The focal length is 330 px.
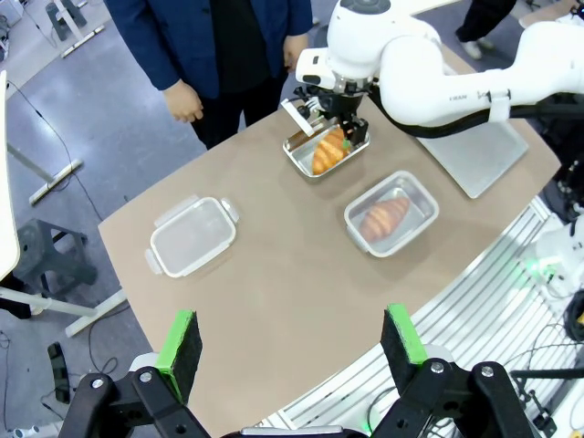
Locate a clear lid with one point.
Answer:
[193, 235]

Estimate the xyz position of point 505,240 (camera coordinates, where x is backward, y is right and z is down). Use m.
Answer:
(-0.830, 0.627, 0.048)

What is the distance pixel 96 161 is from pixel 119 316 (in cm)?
100.5

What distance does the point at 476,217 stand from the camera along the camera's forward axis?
2.354 feet

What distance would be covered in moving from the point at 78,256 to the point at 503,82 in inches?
78.22

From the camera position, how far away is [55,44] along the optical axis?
243.7cm

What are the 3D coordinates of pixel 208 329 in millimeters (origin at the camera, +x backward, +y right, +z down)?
(-659, -175, 223)

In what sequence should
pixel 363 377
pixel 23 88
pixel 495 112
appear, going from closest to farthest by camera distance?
pixel 495 112
pixel 363 377
pixel 23 88

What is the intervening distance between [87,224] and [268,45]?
61.61 inches

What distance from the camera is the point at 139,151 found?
1.855 m

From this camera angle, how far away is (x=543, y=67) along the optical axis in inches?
12.36

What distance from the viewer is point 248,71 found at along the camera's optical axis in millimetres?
822

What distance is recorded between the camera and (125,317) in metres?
1.521

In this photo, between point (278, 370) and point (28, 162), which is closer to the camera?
point (278, 370)

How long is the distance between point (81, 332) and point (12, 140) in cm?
181.9

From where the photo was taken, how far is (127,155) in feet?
6.077

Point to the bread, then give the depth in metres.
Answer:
[328,151], 0.718 metres

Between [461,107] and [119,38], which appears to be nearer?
[461,107]

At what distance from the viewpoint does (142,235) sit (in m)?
0.732
